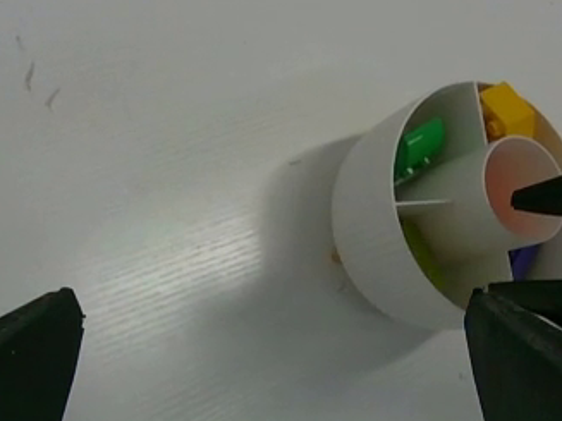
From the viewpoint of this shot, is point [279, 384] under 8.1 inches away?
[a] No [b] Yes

a

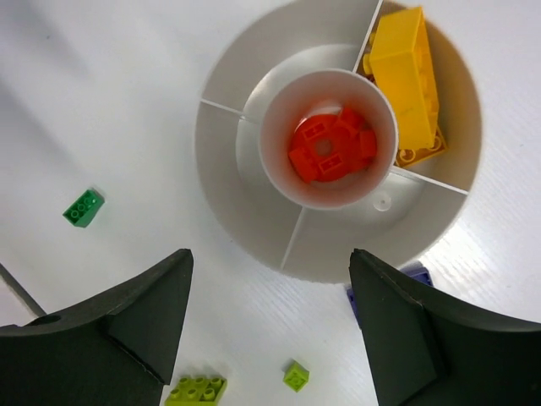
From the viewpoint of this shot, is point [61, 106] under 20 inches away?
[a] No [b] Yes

b

